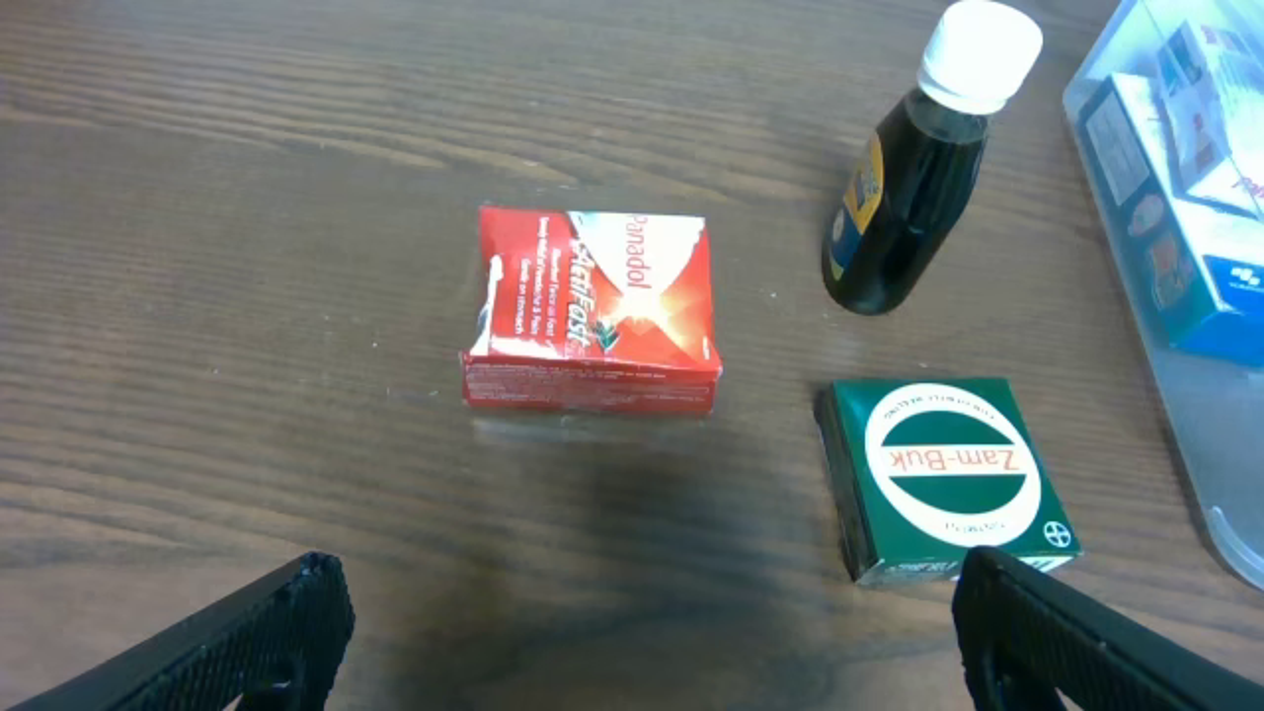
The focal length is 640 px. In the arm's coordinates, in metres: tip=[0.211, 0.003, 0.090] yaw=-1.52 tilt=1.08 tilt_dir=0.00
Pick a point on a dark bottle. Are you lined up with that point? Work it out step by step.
Dark bottle: pixel (907, 198)
Spot straight below the gripper: (595, 693)
Error right in the image ≈ 0.100 m
Error up in the image ≈ 0.146 m
Image right, in the arm's axes = (cos(yaw), sin(yaw)) = (cos(-1.52), sin(-1.52)) = (0.051, -0.999)
Image up, in the arm's axes = (-sin(yaw), cos(yaw)) = (0.999, 0.051)
Move = error right × image right + error up × image up = 0.100 × (0.051, -0.999) + 0.146 × (0.999, 0.051) = (0.151, -0.092) m
New position = tip + move = (0.211, 0.003) + (0.151, -0.092) = (0.362, -0.089) m
Distance to move = √(0.151² + (-0.092)²) = 0.177 m
Lined up (within 0.02 m)? 0.177 ≥ 0.02, so no
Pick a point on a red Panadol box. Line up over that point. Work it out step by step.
Red Panadol box: pixel (591, 313)
Spot straight below the gripper: (595, 693)
Error right in the image ≈ -0.007 m
Error up in the image ≈ 0.109 m
Image right, in the arm's axes = (cos(yaw), sin(yaw)) = (cos(-1.52), sin(-1.52)) = (0.051, -0.999)
Image up, in the arm's axes = (-sin(yaw), cos(yaw)) = (0.999, 0.051)
Move = error right × image right + error up × image up = -0.007 × (0.051, -0.999) + 0.109 × (0.999, 0.051) = (0.109, 0.013) m
New position = tip + move = (0.211, 0.003) + (0.109, 0.013) = (0.320, 0.016) m
Distance to move = √(0.109² + 0.013²) = 0.110 m
Already lined up (within 0.02 m)? 0.110 ≥ 0.02, so no
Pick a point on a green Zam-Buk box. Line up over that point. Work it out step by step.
Green Zam-Buk box: pixel (948, 480)
Spot straight below the gripper: (595, 693)
Error right in the image ≈ 0.106 m
Error up in the image ≈ 0.057 m
Image right, in the arm's axes = (cos(yaw), sin(yaw)) = (cos(-1.52), sin(-1.52)) = (0.051, -0.999)
Image up, in the arm's axes = (-sin(yaw), cos(yaw)) = (0.999, 0.051)
Move = error right × image right + error up × image up = 0.106 × (0.051, -0.999) + 0.057 × (0.999, 0.051) = (0.062, -0.103) m
New position = tip + move = (0.211, 0.003) + (0.062, -0.103) = (0.273, -0.100) m
Distance to move = √(0.062² + (-0.103)²) = 0.120 m
Already lined up (within 0.02 m)? 0.120 ≥ 0.02, so no
